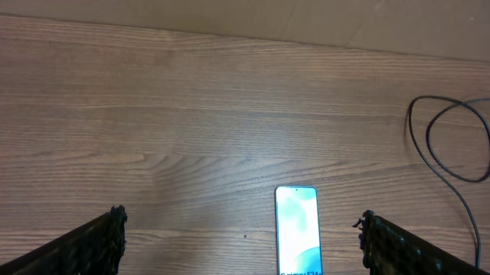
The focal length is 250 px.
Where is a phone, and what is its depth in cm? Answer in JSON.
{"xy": [296, 203], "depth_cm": 43.6}
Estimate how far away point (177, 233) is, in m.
0.403
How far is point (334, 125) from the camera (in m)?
0.495
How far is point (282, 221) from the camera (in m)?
0.426
